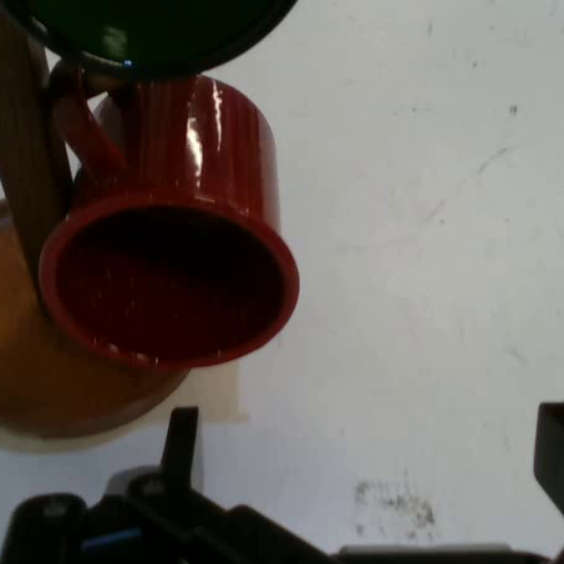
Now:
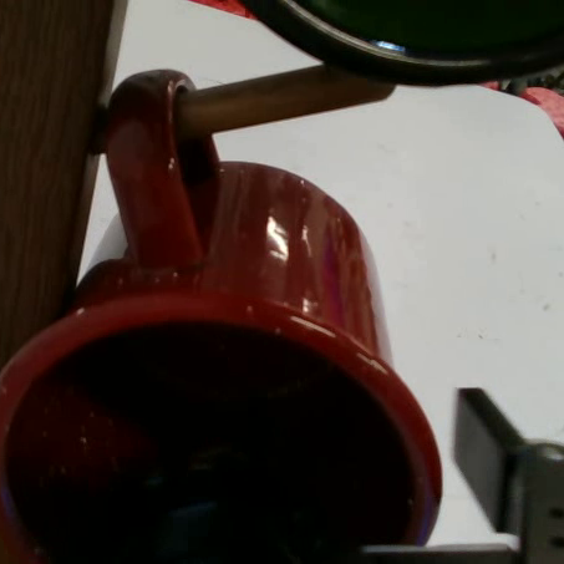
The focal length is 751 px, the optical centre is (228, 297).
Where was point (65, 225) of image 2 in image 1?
[48, 162]
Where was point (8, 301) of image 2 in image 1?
[33, 210]
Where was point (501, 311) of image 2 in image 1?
[434, 81]
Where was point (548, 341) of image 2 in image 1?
[474, 97]
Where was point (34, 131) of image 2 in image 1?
[10, 118]
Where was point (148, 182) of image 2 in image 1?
[81, 133]
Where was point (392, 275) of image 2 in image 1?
[339, 75]
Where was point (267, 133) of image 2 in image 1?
out of view
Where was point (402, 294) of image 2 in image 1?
[347, 90]
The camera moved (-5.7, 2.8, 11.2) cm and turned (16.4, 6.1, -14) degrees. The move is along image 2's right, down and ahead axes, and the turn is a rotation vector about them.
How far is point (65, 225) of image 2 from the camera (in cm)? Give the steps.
Same point in image 1: (48, 162)
Lens distortion: small
Without the rotation = (48, 162) rotated by (-16.4, -6.1, 14) degrees = (-22, 326)
Disparity in y = 326 - 225 = 101 px
Pixels from centre = 326 - 297 = 29 px
Depth = (focal length * move down - pixels from centre * move ahead) / disparity = (751 * 2.8 - 29 * 11.2) / 101 = (2102.8 - 324.8) / 101 = 1778 / 101 = 17.6 cm
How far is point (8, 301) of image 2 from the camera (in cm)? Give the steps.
Same point in image 1: (33, 210)
Lens distortion: small
Without the rotation = (33, 210) rotated by (-16.4, -6.1, 14) degrees = (-53, 369)
Disparity in y = 369 - 301 = 68 px
Pixels from centre = 369 - 297 = 72 px
Depth = (focal length * move down - pixels from centre * move ahead) / disparity = (751 * 2.8 - 72 * 11.2) / 68 = (2102.8 - 806.4) / 68 = 1296.4 / 68 = 19.1 cm
